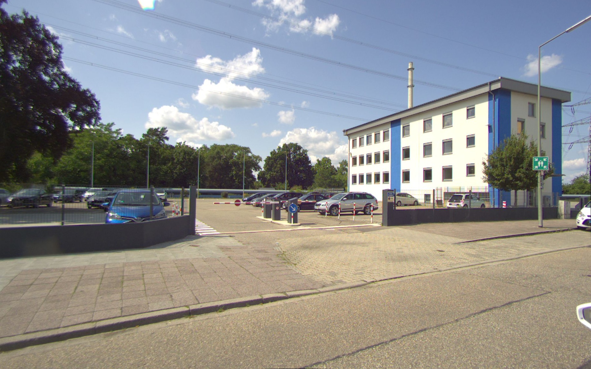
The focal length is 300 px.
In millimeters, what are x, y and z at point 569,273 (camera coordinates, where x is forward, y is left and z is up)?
(6121, -5493, -1680)

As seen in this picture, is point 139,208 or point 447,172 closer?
point 139,208

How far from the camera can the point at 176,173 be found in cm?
7237

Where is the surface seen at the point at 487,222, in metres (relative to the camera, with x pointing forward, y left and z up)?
(14.99, -9.39, -1.69)

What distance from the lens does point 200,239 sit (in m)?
9.08

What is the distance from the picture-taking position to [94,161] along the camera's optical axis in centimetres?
6165

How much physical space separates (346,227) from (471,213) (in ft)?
24.1

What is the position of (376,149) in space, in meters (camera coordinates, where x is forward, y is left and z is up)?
(46.47, -12.13, 5.47)

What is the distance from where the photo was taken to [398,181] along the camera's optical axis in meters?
42.2

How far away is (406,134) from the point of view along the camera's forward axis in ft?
135

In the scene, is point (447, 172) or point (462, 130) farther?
point (447, 172)

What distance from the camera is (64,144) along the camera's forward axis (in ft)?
69.8

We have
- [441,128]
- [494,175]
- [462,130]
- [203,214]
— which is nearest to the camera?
[203,214]

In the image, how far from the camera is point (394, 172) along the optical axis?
42899mm

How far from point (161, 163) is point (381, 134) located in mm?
53245

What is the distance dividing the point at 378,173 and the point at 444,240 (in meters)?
36.9

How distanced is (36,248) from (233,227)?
270 inches

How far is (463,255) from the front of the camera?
7977mm

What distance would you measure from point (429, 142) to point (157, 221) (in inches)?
1420

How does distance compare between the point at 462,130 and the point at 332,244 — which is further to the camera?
the point at 462,130

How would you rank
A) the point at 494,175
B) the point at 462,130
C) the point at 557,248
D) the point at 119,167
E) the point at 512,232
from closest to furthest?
the point at 557,248, the point at 512,232, the point at 494,175, the point at 462,130, the point at 119,167

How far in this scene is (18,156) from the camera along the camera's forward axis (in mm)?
20476

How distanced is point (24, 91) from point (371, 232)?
20226 millimetres
